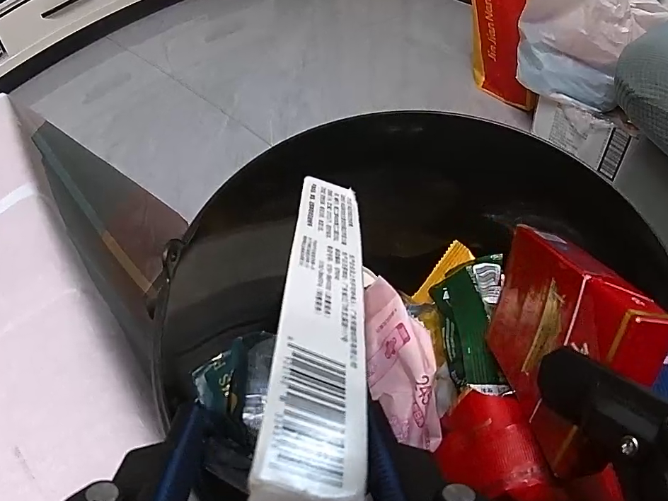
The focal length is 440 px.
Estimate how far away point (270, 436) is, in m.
0.08
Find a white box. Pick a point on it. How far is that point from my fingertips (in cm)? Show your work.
Where the fingertips would meet: pixel (277, 416), depth ≈ 13.1 cm
White box: pixel (309, 461), depth ≈ 7.9 cm
Ahead = object depth − fingertip depth = 7.9 − 13.1 = -5.2 cm
Right of the fingertips ≈ 0.6 cm
Down from the fingertips ≈ -0.5 cm
Total distance = √(ahead² + right² + down²) = √((-5.2)² + 0.6² + (-0.5)²) = 5.3 cm
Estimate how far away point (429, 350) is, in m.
0.17
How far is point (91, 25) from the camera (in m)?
1.34
